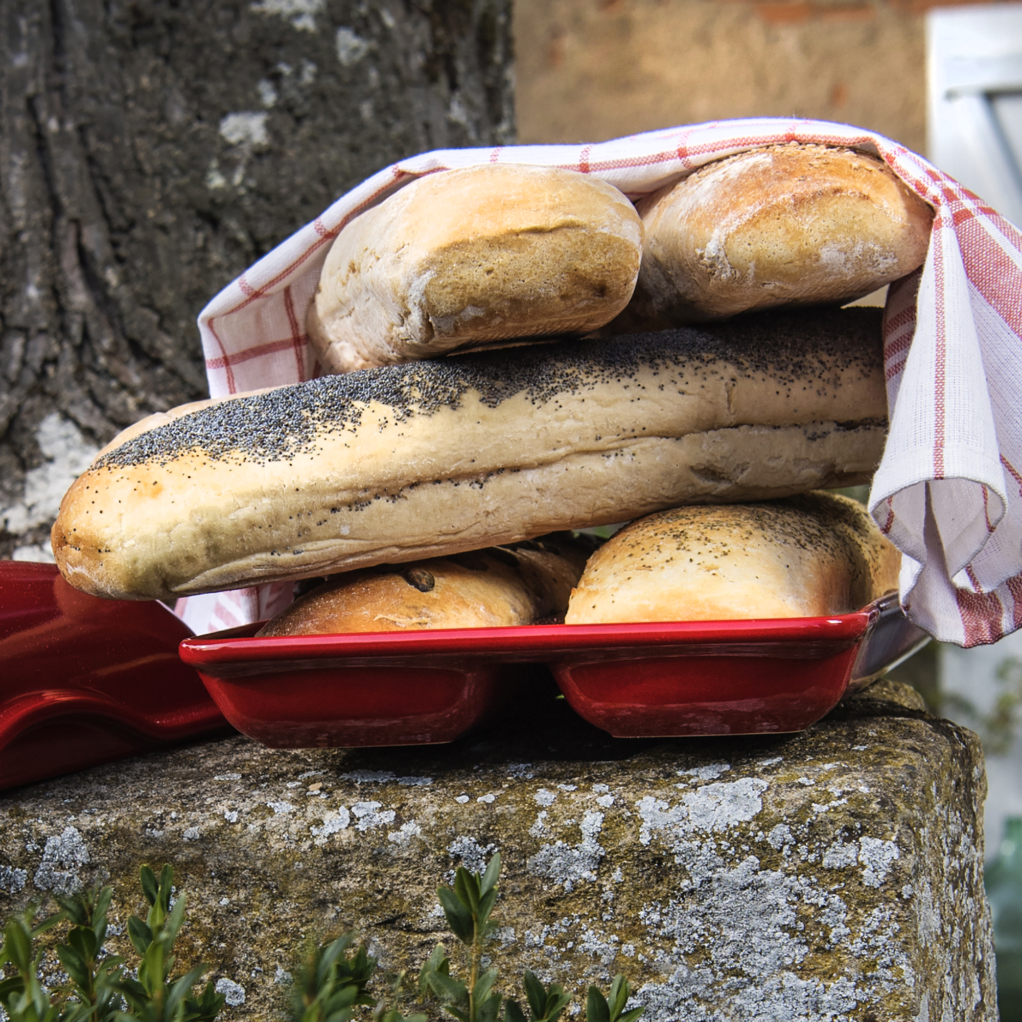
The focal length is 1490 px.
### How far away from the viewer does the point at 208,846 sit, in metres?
0.48 m

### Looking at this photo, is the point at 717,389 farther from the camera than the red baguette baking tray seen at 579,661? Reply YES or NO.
YES

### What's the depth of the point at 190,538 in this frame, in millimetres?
503 mm

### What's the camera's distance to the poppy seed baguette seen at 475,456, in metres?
0.52 m

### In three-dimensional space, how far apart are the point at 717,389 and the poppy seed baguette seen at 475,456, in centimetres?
10 cm

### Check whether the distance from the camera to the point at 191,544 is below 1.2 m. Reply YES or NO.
YES

